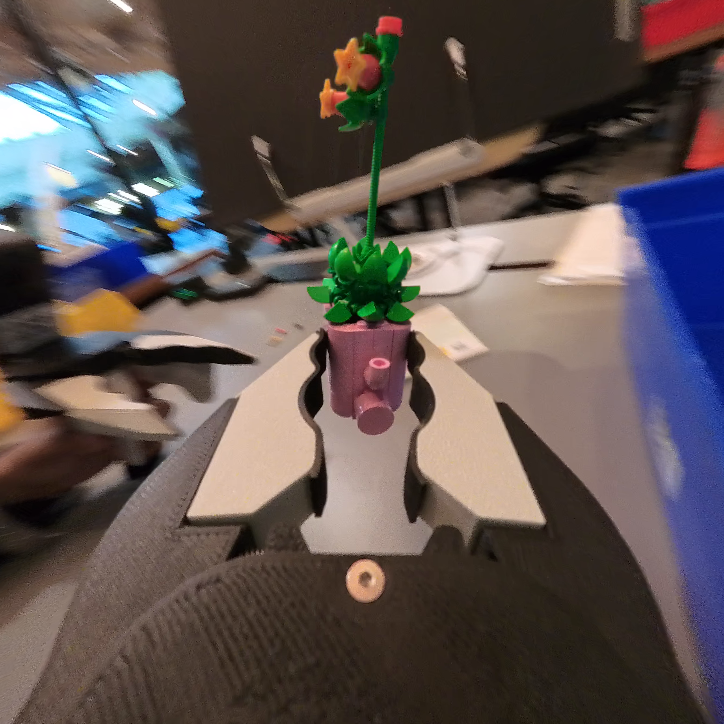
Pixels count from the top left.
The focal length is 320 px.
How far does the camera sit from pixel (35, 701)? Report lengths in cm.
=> Somewhere near 4.3cm.
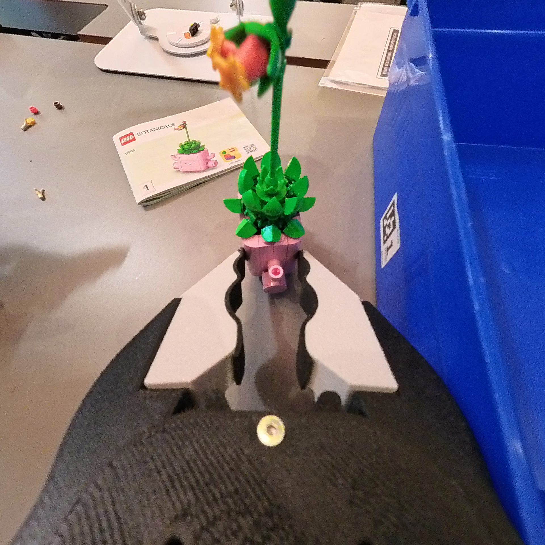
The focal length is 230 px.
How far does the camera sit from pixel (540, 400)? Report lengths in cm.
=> Somewhere near 13.2cm.
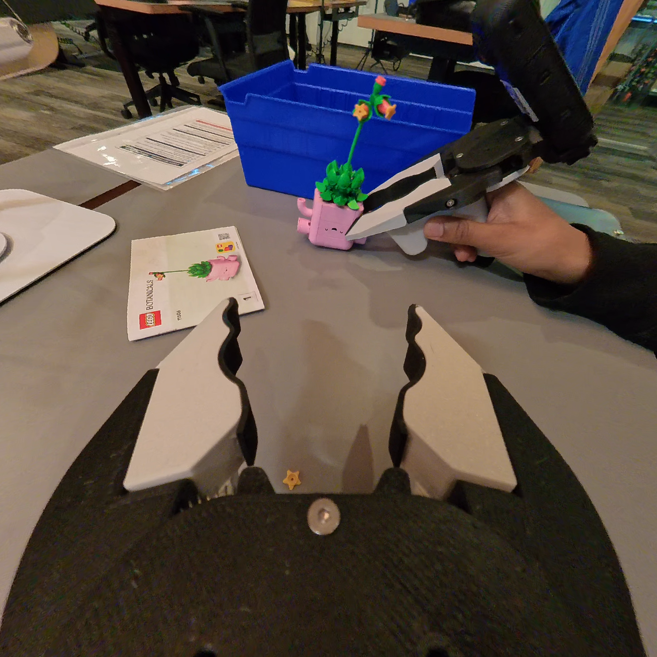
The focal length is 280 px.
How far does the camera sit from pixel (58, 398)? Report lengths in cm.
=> Somewhere near 17.8cm.
